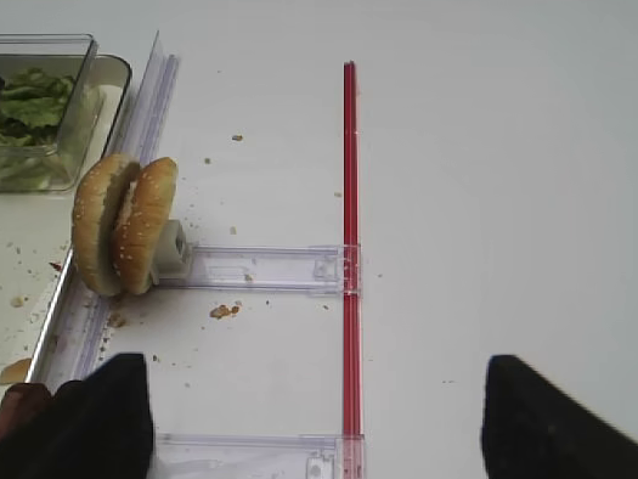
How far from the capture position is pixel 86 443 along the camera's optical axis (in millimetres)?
90

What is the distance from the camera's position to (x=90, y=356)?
363 millimetres

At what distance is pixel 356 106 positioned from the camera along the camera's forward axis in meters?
0.507

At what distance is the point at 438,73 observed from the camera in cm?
53.6

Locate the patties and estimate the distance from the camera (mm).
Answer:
(17, 406), 296 mm

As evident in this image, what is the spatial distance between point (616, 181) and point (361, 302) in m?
0.228

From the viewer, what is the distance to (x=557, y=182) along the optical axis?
456 millimetres

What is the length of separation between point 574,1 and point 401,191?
0.327 meters

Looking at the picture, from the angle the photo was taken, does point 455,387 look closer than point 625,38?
Yes

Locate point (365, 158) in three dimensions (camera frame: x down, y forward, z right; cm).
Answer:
(-6.4, 46.9, 3.7)

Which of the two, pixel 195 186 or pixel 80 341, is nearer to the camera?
pixel 80 341

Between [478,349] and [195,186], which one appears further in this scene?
[195,186]

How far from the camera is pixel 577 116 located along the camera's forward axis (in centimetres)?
50.3

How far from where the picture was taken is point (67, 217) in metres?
0.430

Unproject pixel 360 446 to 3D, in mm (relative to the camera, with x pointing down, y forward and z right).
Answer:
(116, 333, 23)

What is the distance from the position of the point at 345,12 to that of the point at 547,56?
19.7 centimetres

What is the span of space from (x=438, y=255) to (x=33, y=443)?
351mm

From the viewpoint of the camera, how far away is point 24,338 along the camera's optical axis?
14.60 inches
